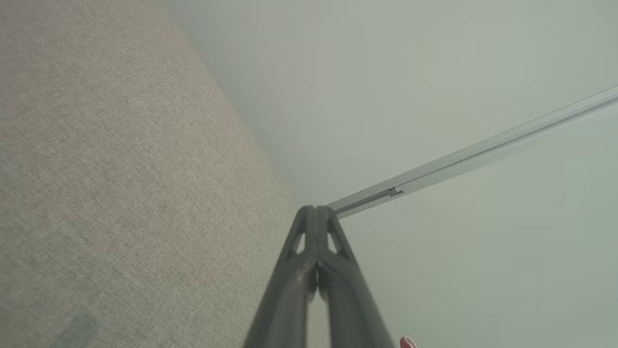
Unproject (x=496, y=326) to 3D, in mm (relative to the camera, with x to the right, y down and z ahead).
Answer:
(591, 479, 895)

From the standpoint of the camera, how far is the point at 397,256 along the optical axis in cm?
86.2

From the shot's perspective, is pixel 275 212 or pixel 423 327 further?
pixel 423 327

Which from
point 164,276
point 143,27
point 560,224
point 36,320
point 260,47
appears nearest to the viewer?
point 36,320

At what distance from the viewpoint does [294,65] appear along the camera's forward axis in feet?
2.09

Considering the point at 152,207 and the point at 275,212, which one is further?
the point at 275,212

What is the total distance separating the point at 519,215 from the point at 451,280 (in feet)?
0.89

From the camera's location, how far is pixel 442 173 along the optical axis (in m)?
0.72

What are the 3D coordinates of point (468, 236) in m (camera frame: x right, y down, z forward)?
(0.432, 0.170, 0.784)

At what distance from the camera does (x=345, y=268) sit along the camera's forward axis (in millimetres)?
72

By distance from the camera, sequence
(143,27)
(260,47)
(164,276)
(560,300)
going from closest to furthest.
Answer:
(164,276) < (143,27) < (260,47) < (560,300)

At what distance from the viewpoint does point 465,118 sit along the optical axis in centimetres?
64.5

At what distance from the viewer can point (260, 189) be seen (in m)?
0.31

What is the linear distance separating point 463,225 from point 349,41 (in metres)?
0.55

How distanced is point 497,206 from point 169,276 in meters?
0.78

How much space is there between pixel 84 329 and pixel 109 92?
0.14 m

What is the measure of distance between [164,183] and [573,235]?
0.96 metres

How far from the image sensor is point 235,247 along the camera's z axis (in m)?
0.24

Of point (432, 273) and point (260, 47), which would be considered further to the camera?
point (432, 273)

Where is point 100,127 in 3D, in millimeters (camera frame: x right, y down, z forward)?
(-127, -28, 183)

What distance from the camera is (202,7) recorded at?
23.48 inches

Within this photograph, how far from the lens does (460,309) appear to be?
89.3cm

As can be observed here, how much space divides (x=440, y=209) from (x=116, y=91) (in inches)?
29.50
